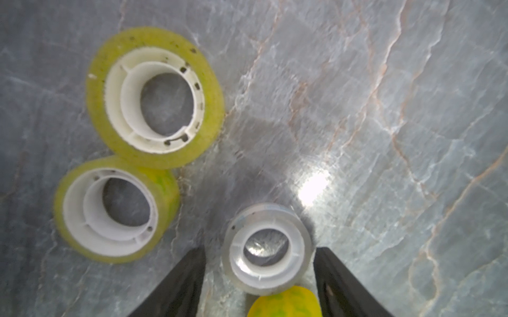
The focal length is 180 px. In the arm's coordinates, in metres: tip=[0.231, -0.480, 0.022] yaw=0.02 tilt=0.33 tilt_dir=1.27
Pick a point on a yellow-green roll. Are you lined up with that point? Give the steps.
Yellow-green roll: at (284, 302)
Spot straight below the gripper: (255, 251)
Error right in the picture: about 0.015 m
Error up in the picture: about -0.023 m
Picture right, in the arm's axes = (cos(yaw), sin(yaw)) = (cos(0.02), sin(0.02)) = (1.000, 0.020)
Picture up, in the arm's axes = (-sin(yaw), cos(yaw)) = (-0.020, 1.000)
Move = error right * picture right + error up * picture up = 0.015 * (1.000, 0.020) + (-0.023) * (-0.020, 1.000) = (0.015, -0.023) m
Target = tip + move = (0.231, -0.480) + (0.015, -0.023) = (0.246, -0.503) m
Length of the move = sqrt(0.015^2 + (-0.023)^2) = 0.027 m
Lined up (within 0.02 m)? 0.027 >= 0.02, so no
